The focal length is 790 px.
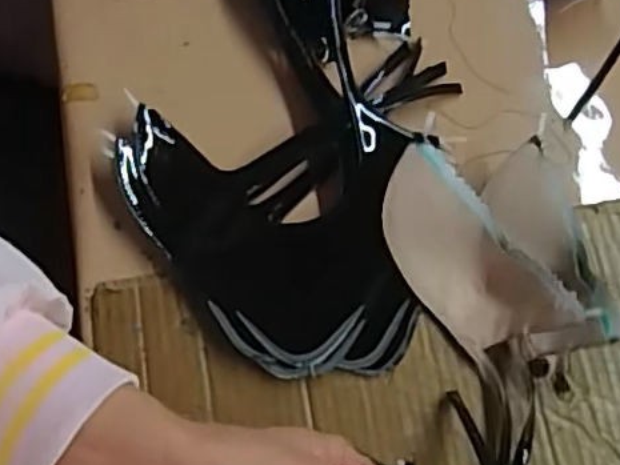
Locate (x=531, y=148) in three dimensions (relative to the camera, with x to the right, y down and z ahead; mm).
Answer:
(149, -56, 520)

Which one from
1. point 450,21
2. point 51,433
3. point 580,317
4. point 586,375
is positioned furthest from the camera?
point 450,21

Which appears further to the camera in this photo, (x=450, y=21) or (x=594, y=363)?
(x=450, y=21)

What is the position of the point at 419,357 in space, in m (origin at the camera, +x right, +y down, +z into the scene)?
(0.074, 0.084, 0.522)

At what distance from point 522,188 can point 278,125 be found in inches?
6.97

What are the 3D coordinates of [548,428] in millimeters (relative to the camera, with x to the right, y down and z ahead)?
(156, 128, 503)

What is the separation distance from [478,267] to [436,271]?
2.7 cm

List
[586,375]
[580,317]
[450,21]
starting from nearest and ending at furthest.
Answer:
[580,317] < [586,375] < [450,21]

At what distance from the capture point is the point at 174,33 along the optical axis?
24.04 inches

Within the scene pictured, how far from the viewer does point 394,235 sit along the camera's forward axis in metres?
0.522

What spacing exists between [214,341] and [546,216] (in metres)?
0.236

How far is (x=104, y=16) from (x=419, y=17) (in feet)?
0.800

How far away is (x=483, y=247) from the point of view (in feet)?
1.693

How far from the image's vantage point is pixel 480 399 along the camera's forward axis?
52.3 cm

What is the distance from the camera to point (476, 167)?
575 millimetres

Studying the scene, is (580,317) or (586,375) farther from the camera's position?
(586,375)

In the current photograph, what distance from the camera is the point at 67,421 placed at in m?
0.335

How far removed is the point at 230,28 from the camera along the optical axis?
611 millimetres

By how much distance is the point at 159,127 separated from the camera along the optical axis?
0.558 metres

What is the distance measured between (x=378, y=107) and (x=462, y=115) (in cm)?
7.1

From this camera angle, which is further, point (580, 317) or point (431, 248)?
point (431, 248)

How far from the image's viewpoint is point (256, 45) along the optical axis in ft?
1.973

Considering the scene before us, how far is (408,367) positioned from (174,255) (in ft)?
0.580
